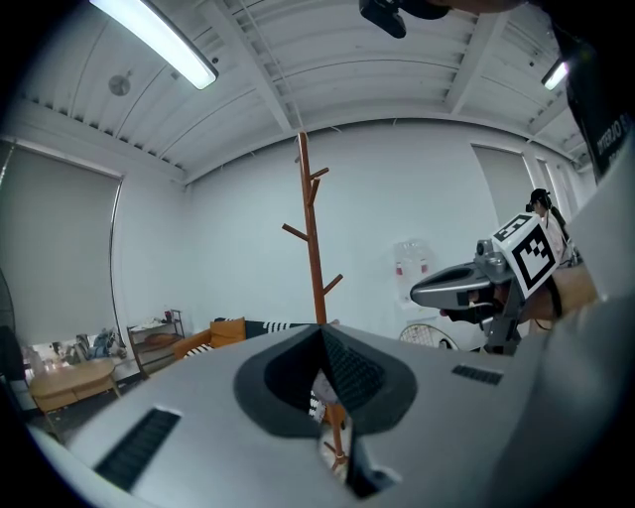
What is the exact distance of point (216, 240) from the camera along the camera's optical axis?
1730 mm

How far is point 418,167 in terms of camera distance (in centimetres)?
125.9

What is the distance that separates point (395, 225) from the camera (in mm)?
1290

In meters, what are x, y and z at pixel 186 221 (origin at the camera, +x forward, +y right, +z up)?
(1.899, -2.135, 0.523)

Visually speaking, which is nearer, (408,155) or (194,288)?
(408,155)

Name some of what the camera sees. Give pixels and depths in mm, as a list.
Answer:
- coat rack (313,247): 453 mm

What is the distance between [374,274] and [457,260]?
849 mm

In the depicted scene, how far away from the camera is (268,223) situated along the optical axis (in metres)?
1.576

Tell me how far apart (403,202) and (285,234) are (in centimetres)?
121.8

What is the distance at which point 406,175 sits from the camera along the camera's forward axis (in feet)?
4.216

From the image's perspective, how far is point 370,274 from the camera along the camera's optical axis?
4.312 feet

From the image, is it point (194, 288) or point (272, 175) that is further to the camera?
point (194, 288)

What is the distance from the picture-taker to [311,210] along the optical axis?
0.463 m

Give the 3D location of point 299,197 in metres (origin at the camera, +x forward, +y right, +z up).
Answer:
(1.514, -0.215, 0.597)

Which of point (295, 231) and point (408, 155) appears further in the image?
point (408, 155)

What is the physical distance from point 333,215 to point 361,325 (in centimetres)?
108.6

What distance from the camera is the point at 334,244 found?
4.599 ft

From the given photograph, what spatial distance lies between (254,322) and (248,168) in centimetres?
191.1
